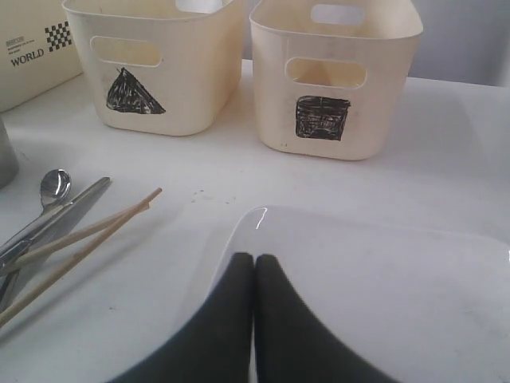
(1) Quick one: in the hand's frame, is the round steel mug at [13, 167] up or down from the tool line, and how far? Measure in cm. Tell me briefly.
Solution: Go 7.4 cm down.
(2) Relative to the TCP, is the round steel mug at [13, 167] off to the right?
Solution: no
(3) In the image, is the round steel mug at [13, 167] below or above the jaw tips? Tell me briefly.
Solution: The round steel mug at [13, 167] appears above the jaw tips in the image.
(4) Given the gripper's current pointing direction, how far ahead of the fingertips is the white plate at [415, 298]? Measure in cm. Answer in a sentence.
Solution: To be level with the white plate at [415, 298], the gripper must still advance 15.6 cm.
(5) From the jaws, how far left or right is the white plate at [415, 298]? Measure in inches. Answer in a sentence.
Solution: Seen from the wrist camera, the white plate at [415, 298] is offset from the fingertips by 5.1 in right.
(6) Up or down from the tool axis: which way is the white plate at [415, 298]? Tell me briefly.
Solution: The gripper should go down.
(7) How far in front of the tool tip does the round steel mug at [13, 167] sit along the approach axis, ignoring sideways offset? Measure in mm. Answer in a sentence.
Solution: Depth-wise, along the approach, the round steel mug at [13, 167] lies in front of the fingers by 313 mm.
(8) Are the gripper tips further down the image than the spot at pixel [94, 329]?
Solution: No.
